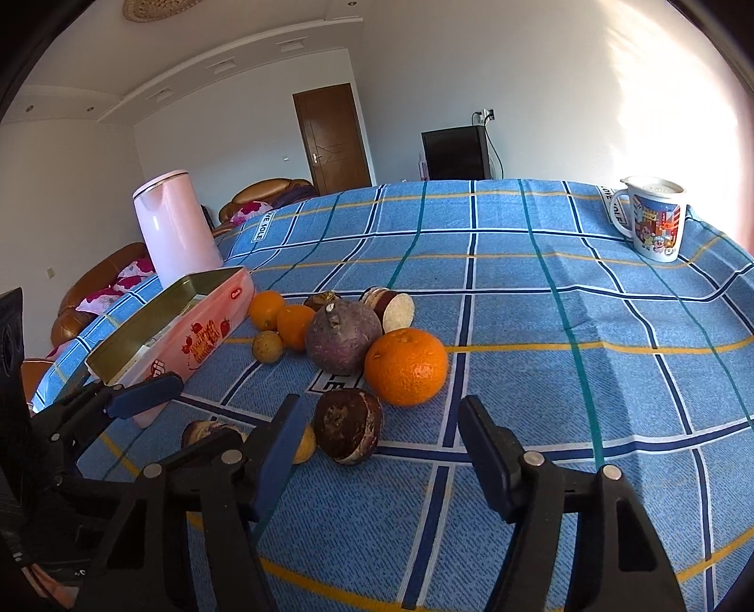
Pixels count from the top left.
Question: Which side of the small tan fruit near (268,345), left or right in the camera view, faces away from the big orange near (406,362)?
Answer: Left

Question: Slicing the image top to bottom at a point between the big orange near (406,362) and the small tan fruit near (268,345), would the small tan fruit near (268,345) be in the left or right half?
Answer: Left

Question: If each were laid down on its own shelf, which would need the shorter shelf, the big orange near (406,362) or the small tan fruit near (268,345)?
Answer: The small tan fruit

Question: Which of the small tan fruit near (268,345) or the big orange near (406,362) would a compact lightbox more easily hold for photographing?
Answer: The small tan fruit

